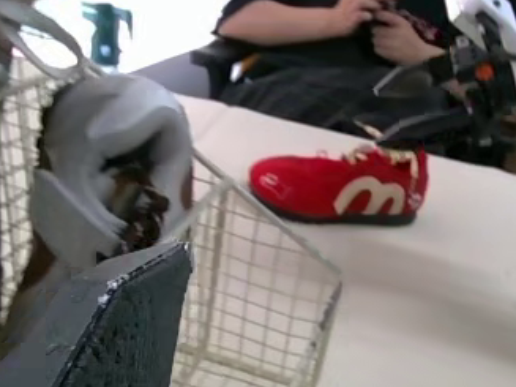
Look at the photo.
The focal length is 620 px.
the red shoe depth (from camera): 55.6cm
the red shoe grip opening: 5.6cm
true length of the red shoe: 16.1cm
